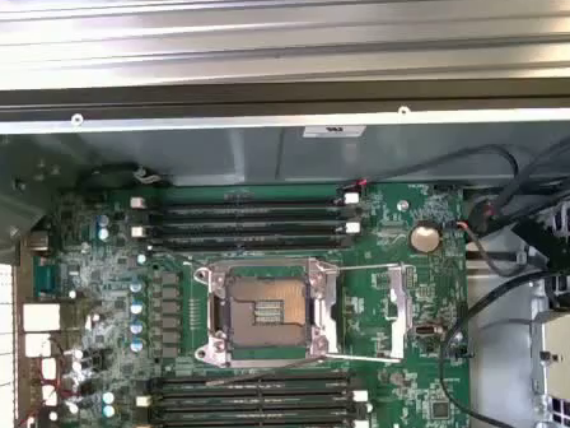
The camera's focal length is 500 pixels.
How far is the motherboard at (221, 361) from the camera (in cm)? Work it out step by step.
Real size ≈ 27.1 cm
Edge pixels: (59, 374), (439, 345)
Apparent size = √((439 − 59)² + (374 − 345)²) = 381 px
Depth = focal length × real size ÷ apparent size = 500 × 27.1 ÷ 381 = 35.6 cm
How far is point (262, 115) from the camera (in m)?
0.21
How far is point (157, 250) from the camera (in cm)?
35.9
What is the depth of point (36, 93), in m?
0.21
